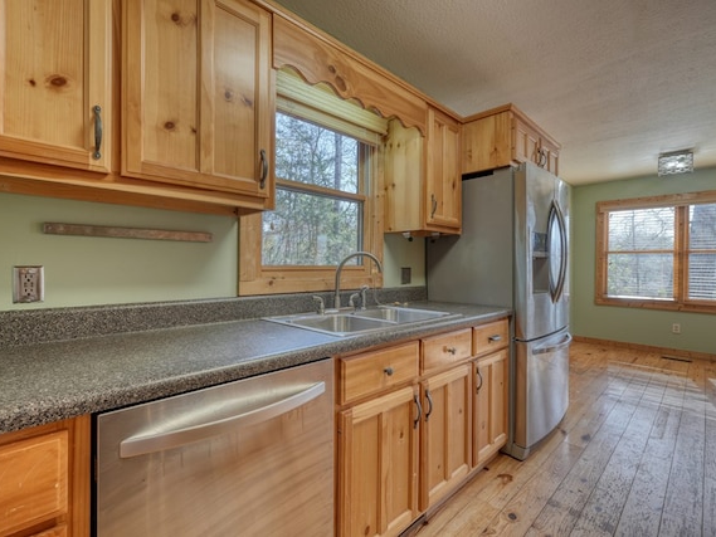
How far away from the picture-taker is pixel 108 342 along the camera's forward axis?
3.73 feet

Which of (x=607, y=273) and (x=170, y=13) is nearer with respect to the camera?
(x=170, y=13)

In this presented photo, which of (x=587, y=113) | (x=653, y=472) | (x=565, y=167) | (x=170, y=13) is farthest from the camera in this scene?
(x=565, y=167)

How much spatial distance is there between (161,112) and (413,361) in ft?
4.20

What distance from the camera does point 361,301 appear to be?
219 cm

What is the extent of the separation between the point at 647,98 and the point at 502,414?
7.97 feet

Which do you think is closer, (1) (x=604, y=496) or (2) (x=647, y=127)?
(1) (x=604, y=496)

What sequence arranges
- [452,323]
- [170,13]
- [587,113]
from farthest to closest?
[587,113] > [452,323] > [170,13]

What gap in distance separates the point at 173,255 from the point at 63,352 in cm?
54

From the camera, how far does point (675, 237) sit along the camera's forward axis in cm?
465

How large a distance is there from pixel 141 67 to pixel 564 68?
2302 millimetres

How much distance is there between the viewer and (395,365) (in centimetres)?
144

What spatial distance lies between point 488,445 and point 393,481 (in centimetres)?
86

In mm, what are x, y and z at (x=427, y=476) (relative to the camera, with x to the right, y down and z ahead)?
(301, 911, 1595)

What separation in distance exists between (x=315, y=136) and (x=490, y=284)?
1413 mm

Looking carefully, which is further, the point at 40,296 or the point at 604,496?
the point at 604,496

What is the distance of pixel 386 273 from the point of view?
7.99ft

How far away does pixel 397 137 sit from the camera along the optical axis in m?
2.34

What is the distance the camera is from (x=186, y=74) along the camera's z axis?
3.77 feet

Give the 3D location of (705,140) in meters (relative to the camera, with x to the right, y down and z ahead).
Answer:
(3.22, -1.19, 3.47)

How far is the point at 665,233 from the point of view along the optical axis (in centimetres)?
472

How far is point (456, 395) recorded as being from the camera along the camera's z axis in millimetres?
1779

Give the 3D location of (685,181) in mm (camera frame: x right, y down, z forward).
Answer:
(3999, -1064, 4564)
